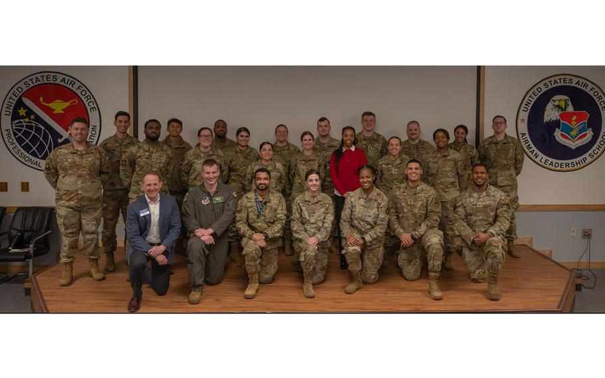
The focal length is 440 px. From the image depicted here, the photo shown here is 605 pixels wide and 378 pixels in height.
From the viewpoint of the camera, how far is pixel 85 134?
448cm

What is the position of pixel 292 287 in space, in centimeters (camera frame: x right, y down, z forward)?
(-9, 96, 429)

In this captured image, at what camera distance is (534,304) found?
13.0 ft

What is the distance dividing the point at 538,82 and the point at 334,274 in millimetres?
4117

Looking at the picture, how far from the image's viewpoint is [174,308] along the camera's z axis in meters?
3.86

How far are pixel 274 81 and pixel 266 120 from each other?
560 mm

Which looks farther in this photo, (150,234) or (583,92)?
(583,92)

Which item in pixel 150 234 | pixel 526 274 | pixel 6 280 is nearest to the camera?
pixel 150 234

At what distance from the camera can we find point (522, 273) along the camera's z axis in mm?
4777

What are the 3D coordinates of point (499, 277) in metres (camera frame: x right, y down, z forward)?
(2.11, 0.94, 4.67)

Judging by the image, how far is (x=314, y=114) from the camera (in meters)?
6.15

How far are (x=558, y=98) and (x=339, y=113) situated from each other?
3075 mm

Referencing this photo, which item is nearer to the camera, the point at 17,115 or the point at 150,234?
the point at 150,234

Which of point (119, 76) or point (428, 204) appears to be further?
point (119, 76)

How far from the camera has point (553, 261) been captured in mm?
5195

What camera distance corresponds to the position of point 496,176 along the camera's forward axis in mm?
5594

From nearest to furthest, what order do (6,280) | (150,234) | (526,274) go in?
1. (150,234)
2. (526,274)
3. (6,280)

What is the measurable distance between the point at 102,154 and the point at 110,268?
1268 millimetres

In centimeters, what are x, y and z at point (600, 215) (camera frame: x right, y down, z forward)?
(428, 39, 628)

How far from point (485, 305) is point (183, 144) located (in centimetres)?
378

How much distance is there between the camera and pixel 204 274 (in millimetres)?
4133

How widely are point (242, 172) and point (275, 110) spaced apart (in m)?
1.27

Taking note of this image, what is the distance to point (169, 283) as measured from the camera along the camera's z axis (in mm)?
4297
